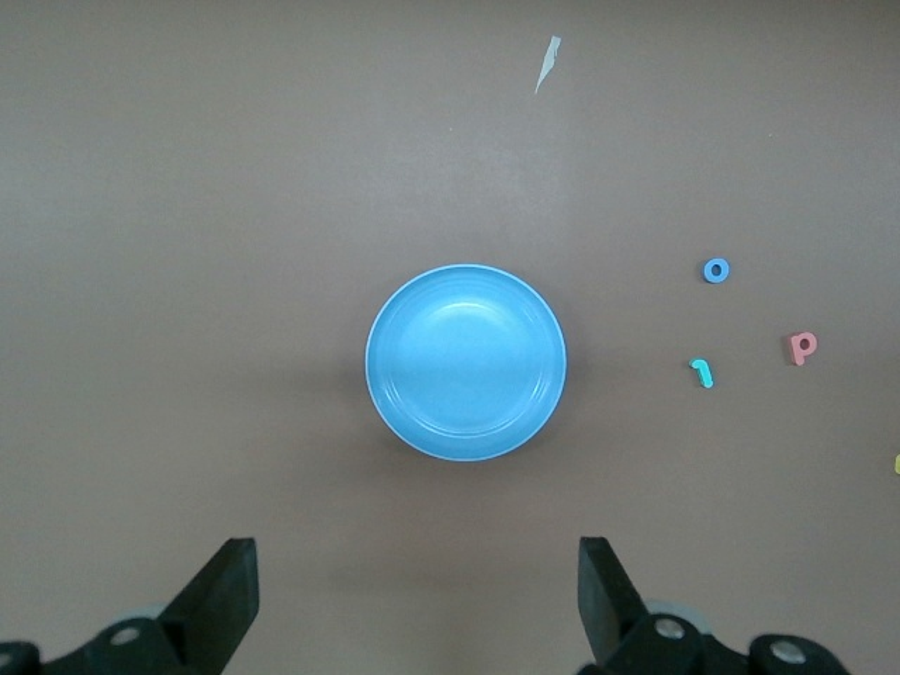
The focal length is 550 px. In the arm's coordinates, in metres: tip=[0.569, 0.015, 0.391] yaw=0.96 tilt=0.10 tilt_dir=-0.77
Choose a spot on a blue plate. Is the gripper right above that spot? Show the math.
Blue plate: pixel (467, 348)
Where the gripper would land: (450, 334)
Error right in the image ≈ 0.017 m
Error up in the image ≈ -0.014 m
Image right, in the arm's axes = (cos(yaw), sin(yaw)) = (cos(0.96), sin(0.96)) = (0.574, 0.819)
Image up, in the arm's axes = (-sin(yaw), cos(yaw)) = (-0.819, 0.574)
Move = error right * image right + error up * image up = 0.017 * (0.574, 0.819) + (-0.014) * (-0.819, 0.574) = (0.021, 0.006) m
Goal = tip + move = (0.569, 0.015) + (0.021, 0.006) = (0.590, 0.021) m
Distance to move = sqrt(0.021^2 + 0.006^2) = 0.022 m
Lined up (within 0.02 m)? 0.022 >= 0.02, so no
